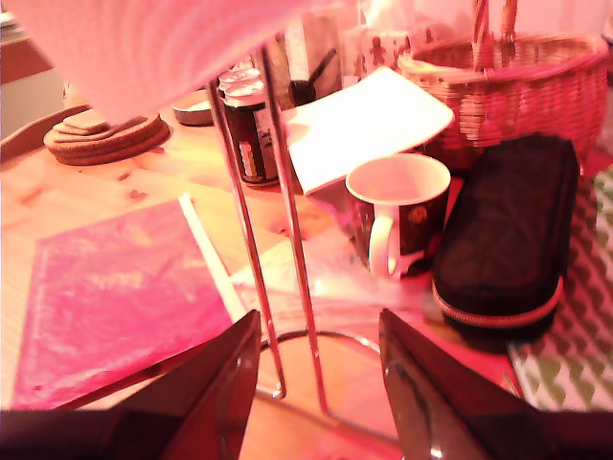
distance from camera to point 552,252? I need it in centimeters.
28.0 centimeters, roughly.
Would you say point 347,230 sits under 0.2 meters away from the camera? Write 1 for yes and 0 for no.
0
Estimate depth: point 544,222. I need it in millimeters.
302 millimeters, roughly.
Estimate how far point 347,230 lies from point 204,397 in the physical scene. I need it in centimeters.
About 33.8 centimeters apart.
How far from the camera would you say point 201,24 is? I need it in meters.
Point 201,24 sits about 0.092 meters away.
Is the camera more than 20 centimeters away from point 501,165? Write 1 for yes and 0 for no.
1
